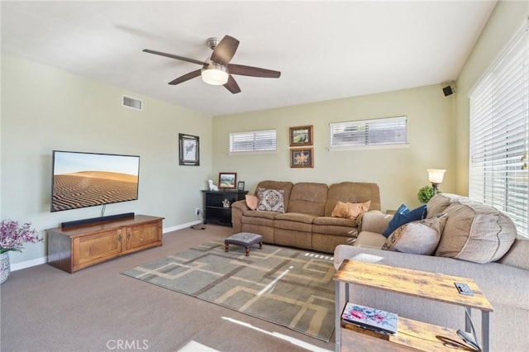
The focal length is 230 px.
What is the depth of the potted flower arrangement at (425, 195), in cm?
352.0
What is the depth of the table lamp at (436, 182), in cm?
325.0
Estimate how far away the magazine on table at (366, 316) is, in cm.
134.2
